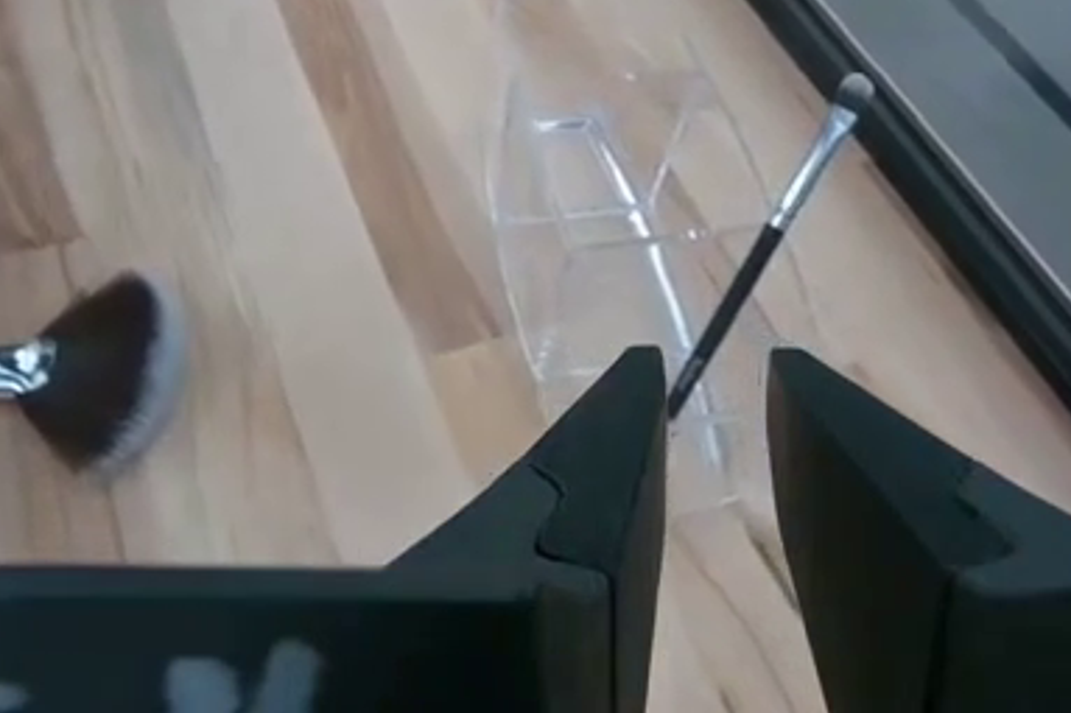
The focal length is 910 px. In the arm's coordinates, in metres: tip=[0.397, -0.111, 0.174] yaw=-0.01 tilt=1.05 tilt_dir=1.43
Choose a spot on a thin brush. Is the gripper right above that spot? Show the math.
Thin brush: pixel (854, 93)
Where the gripper would land: (508, 707)
Offset right in the picture ~ 0.072 m
Offset up in the picture ~ 0.142 m
Picture right, in the arm's axes = (cos(yaw), sin(yaw)) = (cos(-0.01), sin(-0.01)) = (1.000, -0.010)
Picture up, in the arm's axes = (-sin(yaw), cos(yaw)) = (0.010, 1.000)
Move = offset right * picture right + offset up * picture up = 0.072 * (1.000, -0.010) + 0.142 * (0.010, 1.000) = (0.073, 0.141) m
Target = tip + move = (0.397, -0.111) + (0.073, 0.141) = (0.470, 0.030) m
Distance to move = sqrt(0.073**2 + 0.141**2) = 0.159 m
Lined up (within 0.02 m)? 0.159 >= 0.02, so no
